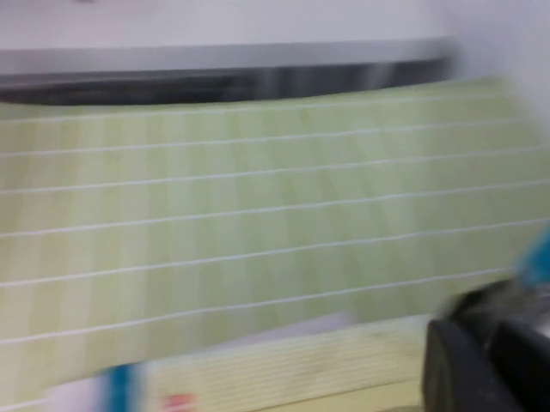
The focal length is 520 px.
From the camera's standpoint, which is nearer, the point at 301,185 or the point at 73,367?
the point at 73,367

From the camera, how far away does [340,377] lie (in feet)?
0.998

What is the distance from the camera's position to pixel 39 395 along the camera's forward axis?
0.343m

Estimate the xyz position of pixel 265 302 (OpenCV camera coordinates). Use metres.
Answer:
(-0.002, 0.073, 0.417)

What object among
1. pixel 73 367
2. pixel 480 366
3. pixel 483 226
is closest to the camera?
pixel 480 366

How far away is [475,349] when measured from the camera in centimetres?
9.6

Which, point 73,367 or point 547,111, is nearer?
point 73,367

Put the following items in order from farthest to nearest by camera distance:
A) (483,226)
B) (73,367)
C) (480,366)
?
1. (483,226)
2. (73,367)
3. (480,366)

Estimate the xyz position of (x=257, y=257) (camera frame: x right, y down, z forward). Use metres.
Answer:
(-0.009, 0.040, 0.447)

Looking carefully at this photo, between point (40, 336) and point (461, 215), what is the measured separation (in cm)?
38.0

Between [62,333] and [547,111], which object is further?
[547,111]

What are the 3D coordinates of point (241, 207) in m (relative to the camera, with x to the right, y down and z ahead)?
(-0.025, -0.004, 0.481)

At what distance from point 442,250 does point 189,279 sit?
0.745 ft

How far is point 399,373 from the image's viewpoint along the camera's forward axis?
313 millimetres

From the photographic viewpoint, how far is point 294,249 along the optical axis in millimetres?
456

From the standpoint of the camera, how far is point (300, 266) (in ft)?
1.459

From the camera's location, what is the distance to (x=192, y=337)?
0.385 m

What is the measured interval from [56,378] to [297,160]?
0.976ft

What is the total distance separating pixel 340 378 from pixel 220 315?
0.424 feet

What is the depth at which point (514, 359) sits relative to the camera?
104mm

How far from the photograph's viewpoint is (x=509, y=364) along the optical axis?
0.106 m

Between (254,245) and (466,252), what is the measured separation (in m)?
0.191

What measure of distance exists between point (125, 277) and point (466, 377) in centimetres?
36.0
